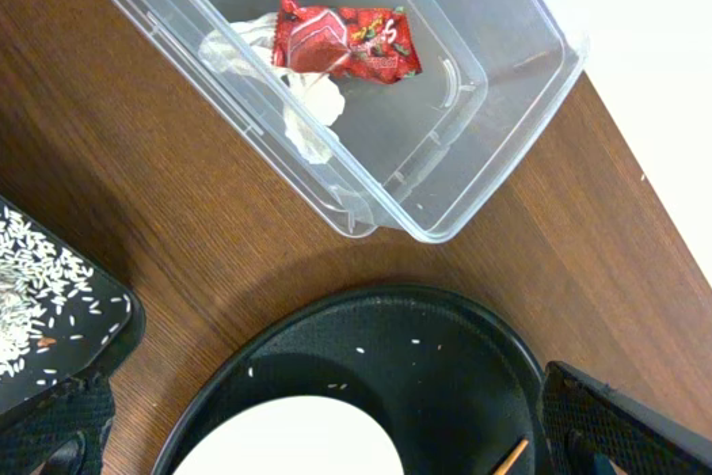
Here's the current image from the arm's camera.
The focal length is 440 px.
Determine if the round tray seen at x=402, y=350 is positioned left of the end effector. True or false?

False.

For the fingers to point straight at the red wrapper, how much horizontal and vertical travel is needed? Answer in a sentence.

Shift 1.0 centimeters right and 5.7 centimeters up.

How far ahead, along the approach direction, is the round tray seen at x=402, y=350 from the gripper fingers? Tell me briefly.

Looks like 20.8 centimeters.

